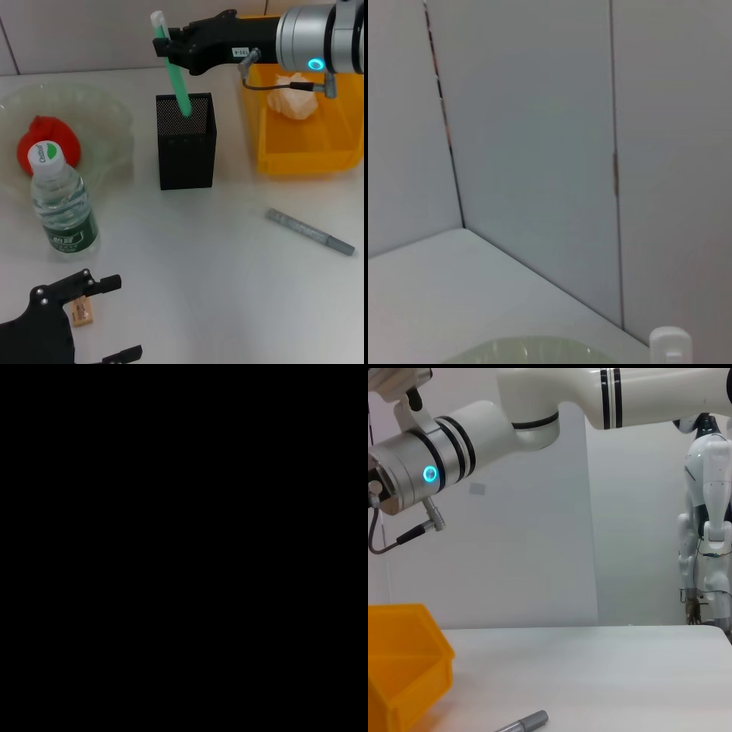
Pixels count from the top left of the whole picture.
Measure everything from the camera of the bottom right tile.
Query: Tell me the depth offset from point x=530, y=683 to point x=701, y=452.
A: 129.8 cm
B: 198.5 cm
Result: A: 129.8 cm
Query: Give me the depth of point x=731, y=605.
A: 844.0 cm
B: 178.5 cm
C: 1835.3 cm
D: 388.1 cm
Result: B: 178.5 cm
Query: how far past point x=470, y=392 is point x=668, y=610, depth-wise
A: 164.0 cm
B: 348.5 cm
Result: A: 164.0 cm
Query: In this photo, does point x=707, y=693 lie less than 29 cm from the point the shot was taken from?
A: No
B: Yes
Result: A: No
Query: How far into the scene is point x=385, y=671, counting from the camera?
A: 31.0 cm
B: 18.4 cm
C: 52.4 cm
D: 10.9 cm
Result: C: 52.4 cm
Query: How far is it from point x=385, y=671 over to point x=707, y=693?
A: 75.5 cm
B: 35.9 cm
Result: B: 35.9 cm
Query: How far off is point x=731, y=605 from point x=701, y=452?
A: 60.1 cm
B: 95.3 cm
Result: A: 60.1 cm
